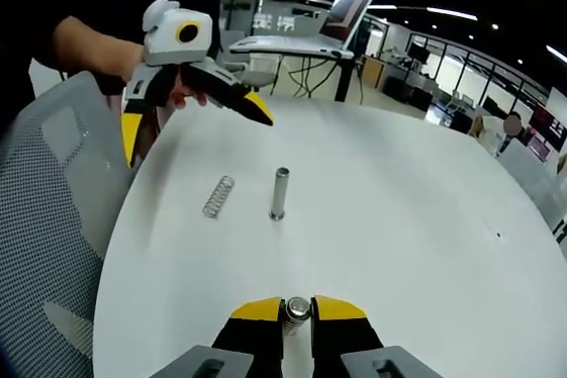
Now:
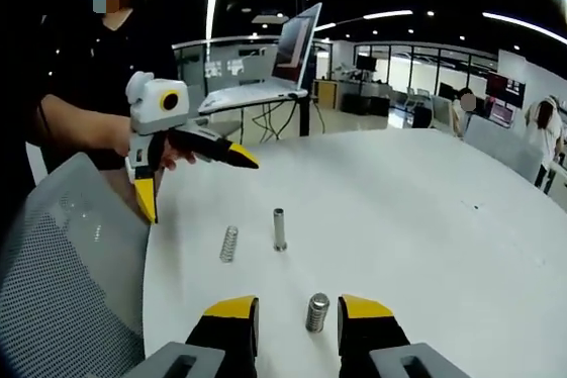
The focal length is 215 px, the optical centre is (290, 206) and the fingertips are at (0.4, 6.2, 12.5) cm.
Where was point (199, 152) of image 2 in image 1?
[211, 95]
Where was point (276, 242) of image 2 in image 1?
[273, 207]
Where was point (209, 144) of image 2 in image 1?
[224, 87]
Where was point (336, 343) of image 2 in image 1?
[309, 347]
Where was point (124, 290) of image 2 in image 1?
[103, 218]
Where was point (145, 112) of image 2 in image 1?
[157, 41]
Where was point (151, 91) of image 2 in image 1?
[168, 20]
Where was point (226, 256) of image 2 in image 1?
[210, 210]
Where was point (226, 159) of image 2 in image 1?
[239, 108]
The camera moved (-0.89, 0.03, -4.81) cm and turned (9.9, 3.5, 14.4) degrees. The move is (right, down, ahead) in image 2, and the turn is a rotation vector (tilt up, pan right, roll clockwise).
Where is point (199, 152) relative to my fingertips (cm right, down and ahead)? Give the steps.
In image 1: (211, 95)
Lens distortion: too large to triangulate
Depth ≈ 24.4 cm
Right of the camera ≈ -11.3 cm
Down from the camera ≈ -6.8 cm
Offset = (right, down, depth) - fingertips = (-11.3, -6.8, 24.4) - (0.4, 6.2, 12.5) = (-11.7, -13.0, 11.9) cm
Would the fingertips close on that exact spot? no
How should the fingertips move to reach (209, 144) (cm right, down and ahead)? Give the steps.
In image 1: (224, 87)
Lens distortion: too large to triangulate
Depth ≈ 23.7 cm
Right of the camera ≈ -9.7 cm
Down from the camera ≈ -7.5 cm
Offset = (right, down, depth) - fingertips = (-9.7, -7.5, 23.7) - (0.4, 6.2, 12.5) = (-10.1, -13.7, 11.2) cm
Would the fingertips close on that exact spot? no
